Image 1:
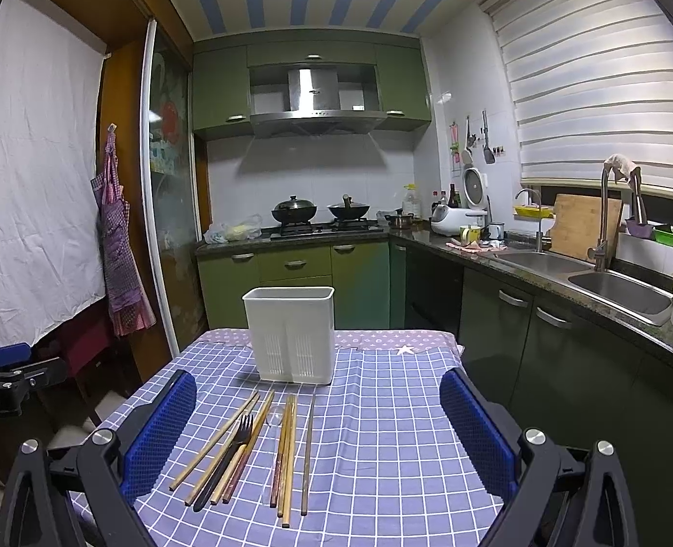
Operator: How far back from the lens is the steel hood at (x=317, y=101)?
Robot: 1.93 meters or so.
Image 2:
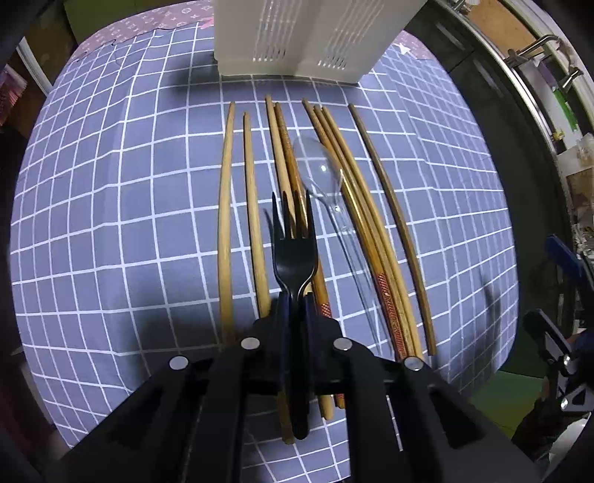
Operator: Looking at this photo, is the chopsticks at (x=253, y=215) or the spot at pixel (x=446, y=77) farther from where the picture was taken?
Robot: The spot at pixel (x=446, y=77), I'd say.
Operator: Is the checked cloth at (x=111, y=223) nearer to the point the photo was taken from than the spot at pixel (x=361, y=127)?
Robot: Yep
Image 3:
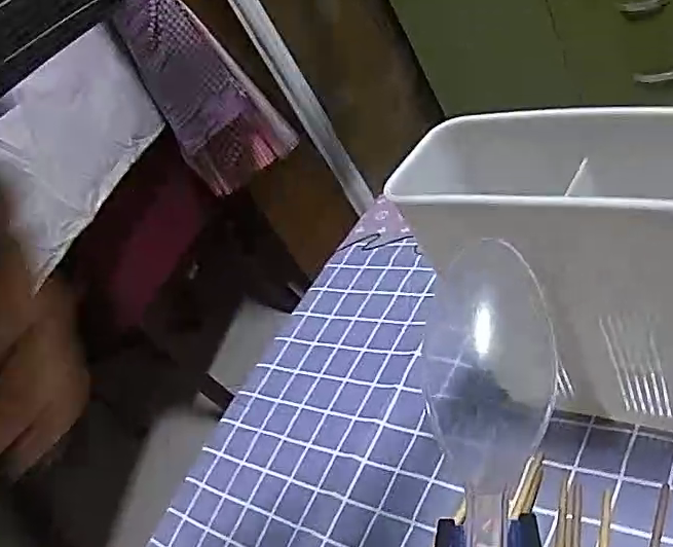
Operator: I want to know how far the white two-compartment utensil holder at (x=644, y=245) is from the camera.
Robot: Around 0.20 meters.
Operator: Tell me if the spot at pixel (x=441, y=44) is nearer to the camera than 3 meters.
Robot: Yep
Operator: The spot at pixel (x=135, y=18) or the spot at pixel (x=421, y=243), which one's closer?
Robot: Looks like the spot at pixel (x=421, y=243).
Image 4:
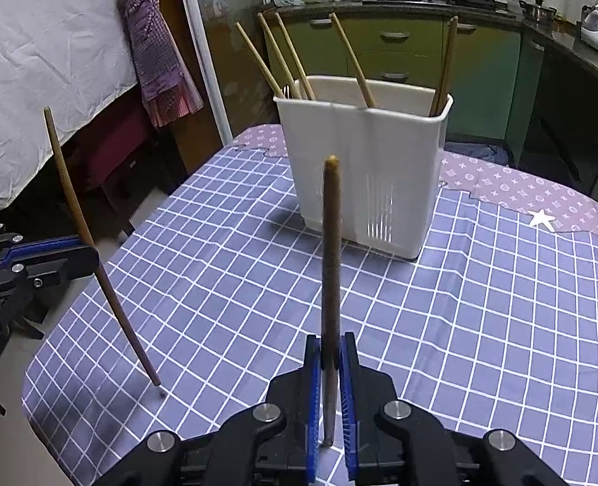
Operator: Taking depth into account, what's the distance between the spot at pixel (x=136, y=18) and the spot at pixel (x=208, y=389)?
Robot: About 1.23 meters.
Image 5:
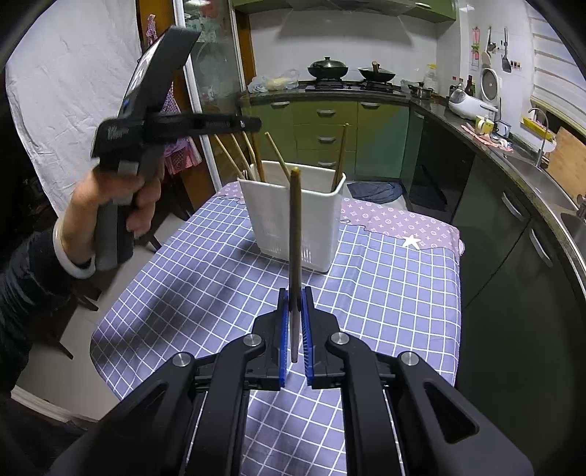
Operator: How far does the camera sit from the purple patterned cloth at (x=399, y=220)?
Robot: Roughly 0.44 meters.
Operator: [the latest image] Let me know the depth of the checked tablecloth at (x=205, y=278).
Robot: 0.38 meters, roughly.
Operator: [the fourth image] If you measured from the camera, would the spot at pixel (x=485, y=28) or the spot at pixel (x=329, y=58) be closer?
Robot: It looks like the spot at pixel (x=485, y=28) is nearer.
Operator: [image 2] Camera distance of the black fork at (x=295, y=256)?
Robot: I'd say 0.13 meters.
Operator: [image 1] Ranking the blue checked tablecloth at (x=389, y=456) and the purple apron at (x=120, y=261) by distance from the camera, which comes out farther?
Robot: The purple apron is further.
